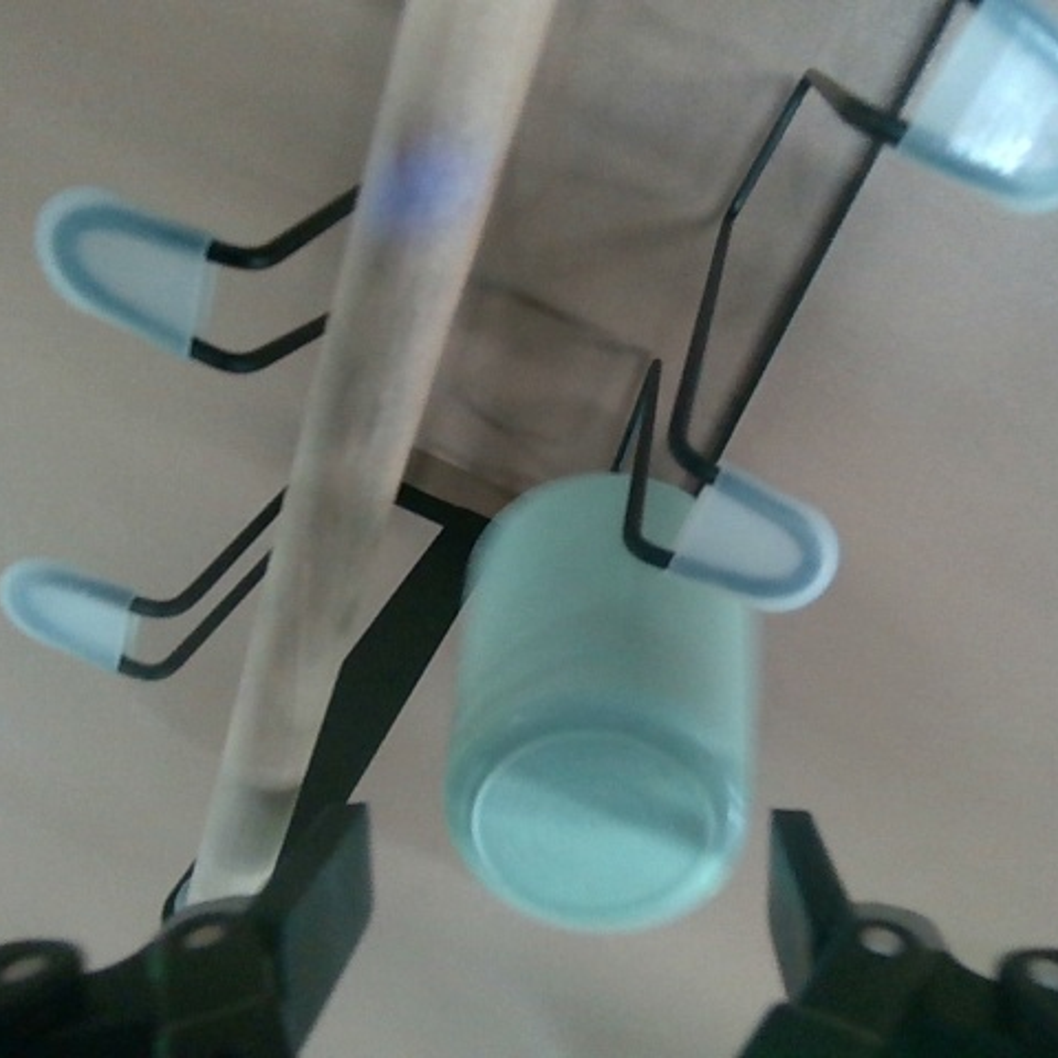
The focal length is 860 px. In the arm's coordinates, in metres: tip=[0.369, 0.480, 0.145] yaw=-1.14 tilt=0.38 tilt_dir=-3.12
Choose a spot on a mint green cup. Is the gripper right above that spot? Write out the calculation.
Mint green cup: pixel (598, 776)
Where the gripper would land: (577, 834)
Gap right in the picture ≈ 0.004 m
Gap up in the picture ≈ 0.014 m
Picture right, in the arm's axes = (cos(yaw), sin(yaw)) = (cos(-1.14), sin(-1.14)) = (0.418, -0.909)
Picture up, in the arm's axes = (-sin(yaw), cos(yaw)) = (0.909, 0.418)
Move = gap right * picture right + gap up * picture up = 0.004 * (0.418, -0.909) + 0.014 * (0.909, 0.418) = (0.014, 0.002) m
New position = tip + move = (0.369, 0.480) + (0.014, 0.002) = (0.383, 0.482) m
Length of the move = sqrt(0.014^2 + 0.002^2) = 0.014 m
Lined up (within 0.02 m)? 0.014 < 0.02, so yes
